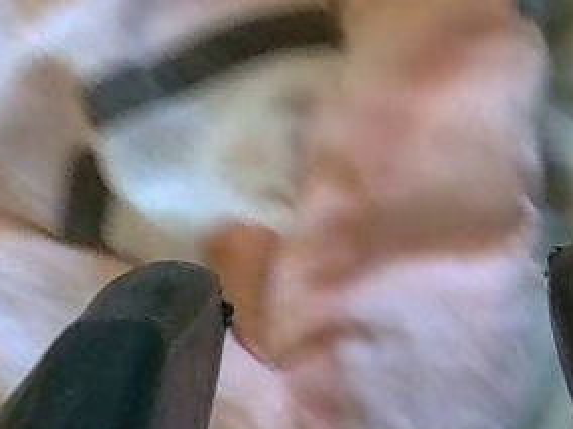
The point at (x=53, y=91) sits 171mm from the camera.
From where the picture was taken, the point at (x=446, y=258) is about 137mm away.
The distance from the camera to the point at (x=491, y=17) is 147mm.
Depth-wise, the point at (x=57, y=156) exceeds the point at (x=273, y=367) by 27mm.
